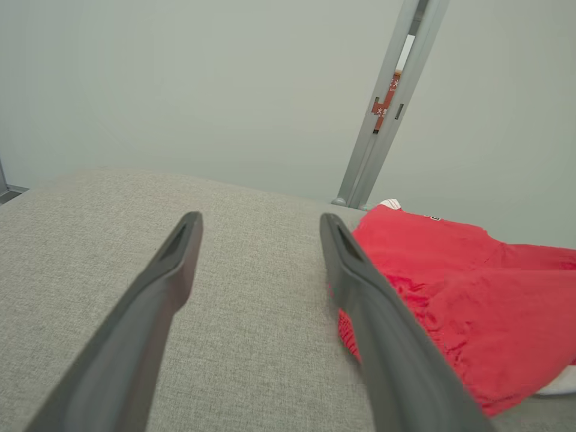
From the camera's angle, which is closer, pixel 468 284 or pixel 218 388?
pixel 218 388

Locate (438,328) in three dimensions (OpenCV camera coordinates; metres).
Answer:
(0.117, 0.088, 0.246)

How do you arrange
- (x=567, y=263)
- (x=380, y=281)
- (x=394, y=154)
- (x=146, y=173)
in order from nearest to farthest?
(x=380, y=281)
(x=567, y=263)
(x=146, y=173)
(x=394, y=154)

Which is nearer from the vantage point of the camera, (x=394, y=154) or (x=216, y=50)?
(x=216, y=50)

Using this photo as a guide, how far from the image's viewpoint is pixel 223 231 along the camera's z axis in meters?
0.337

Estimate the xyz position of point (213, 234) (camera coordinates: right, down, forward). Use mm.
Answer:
(-84, 21, 327)

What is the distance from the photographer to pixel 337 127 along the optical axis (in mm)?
714

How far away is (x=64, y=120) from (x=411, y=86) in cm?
85.1

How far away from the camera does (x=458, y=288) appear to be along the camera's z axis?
26.9 cm

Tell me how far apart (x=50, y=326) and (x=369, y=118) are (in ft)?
2.294

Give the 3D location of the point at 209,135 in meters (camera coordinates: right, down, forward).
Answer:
(-0.199, -0.204, 0.718)

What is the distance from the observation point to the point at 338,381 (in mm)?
221

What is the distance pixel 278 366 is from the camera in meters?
0.218

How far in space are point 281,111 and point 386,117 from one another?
241 mm

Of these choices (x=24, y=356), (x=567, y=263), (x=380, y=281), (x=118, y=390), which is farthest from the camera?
(x=567, y=263)

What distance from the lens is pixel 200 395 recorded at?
18.9cm

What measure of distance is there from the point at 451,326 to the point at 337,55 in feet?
1.903

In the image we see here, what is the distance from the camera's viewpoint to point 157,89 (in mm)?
657

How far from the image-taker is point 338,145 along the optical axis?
0.736 metres

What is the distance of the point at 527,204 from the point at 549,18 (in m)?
0.426

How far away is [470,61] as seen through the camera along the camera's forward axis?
25.01 inches

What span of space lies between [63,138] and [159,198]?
58.5 centimetres

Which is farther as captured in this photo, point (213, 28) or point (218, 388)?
point (213, 28)
